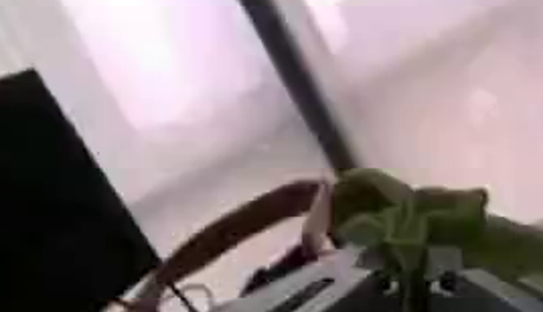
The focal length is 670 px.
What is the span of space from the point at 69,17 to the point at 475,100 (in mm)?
1173

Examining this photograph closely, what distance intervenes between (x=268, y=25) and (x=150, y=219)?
2.308ft

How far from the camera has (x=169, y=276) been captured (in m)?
1.890

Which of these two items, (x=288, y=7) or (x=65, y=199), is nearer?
(x=65, y=199)

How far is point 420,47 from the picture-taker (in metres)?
1.695

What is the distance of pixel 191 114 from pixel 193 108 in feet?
0.065

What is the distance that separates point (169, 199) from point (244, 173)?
0.253 metres

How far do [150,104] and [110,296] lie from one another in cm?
116.0

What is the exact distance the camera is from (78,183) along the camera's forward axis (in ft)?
3.033

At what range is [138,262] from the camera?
94.6 centimetres

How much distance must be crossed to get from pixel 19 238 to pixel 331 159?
3.710 feet

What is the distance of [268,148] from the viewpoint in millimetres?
1922

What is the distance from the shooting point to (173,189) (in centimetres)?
205.0

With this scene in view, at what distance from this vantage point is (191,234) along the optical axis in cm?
207.2

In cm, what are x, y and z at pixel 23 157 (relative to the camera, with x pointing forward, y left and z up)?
(87.7, 30.0, 0.1)

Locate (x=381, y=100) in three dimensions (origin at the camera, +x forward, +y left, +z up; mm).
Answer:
(1771, -299, 150)

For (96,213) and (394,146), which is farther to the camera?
(394,146)

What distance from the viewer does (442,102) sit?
1.715 meters

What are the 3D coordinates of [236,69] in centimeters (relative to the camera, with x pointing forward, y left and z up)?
(188.5, 9.3, 24.2)

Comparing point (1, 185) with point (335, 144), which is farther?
point (335, 144)

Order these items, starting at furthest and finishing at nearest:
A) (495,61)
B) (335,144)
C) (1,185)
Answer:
(335,144)
(495,61)
(1,185)

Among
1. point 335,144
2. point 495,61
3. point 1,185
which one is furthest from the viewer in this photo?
point 335,144

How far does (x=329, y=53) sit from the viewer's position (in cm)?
178.4
